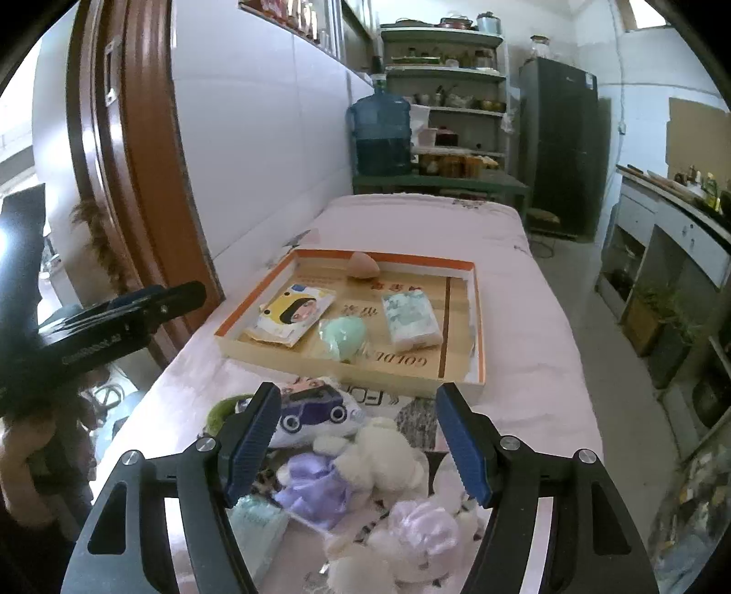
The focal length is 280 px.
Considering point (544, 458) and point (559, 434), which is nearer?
point (544, 458)

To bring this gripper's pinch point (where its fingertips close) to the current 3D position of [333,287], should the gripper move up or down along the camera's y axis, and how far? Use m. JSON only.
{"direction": "up", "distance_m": 0.074}

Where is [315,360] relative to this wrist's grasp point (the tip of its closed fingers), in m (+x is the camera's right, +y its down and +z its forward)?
(-0.045, 0.010, 0.140)

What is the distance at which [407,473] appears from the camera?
0.18 m

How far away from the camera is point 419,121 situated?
4.273ft

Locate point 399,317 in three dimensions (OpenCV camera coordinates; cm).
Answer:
(4.3, 0.5, 31.0)

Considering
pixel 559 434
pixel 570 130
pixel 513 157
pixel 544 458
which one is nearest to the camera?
pixel 544 458

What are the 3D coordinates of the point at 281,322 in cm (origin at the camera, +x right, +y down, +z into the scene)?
(-9.8, 1.2, 33.9)

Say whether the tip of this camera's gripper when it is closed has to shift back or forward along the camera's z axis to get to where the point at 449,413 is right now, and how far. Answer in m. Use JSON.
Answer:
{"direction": "back", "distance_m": 0.031}

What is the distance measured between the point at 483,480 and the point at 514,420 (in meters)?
0.20

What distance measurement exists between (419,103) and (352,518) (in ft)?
7.96

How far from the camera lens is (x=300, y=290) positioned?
1.264ft

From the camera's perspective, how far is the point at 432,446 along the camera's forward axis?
0.22 meters

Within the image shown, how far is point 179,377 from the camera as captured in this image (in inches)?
11.66

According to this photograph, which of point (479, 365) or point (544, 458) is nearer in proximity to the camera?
point (544, 458)

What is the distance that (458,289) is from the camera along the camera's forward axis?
39.6 centimetres

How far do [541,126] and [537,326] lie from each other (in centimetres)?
208.6

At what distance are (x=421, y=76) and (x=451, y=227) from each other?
208.2 centimetres

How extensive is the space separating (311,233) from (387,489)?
1.828ft

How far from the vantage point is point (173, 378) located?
0.967ft

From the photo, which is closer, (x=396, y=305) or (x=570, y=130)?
(x=396, y=305)

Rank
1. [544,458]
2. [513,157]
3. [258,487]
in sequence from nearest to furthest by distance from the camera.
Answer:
[544,458] → [258,487] → [513,157]

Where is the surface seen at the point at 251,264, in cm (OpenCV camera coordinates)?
(-21.1, -9.4, 51.2)

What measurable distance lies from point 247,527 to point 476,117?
2674mm

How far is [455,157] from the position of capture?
106.2 cm

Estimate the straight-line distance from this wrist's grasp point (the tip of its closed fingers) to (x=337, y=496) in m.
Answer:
0.10

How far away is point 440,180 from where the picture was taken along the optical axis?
3.600 feet
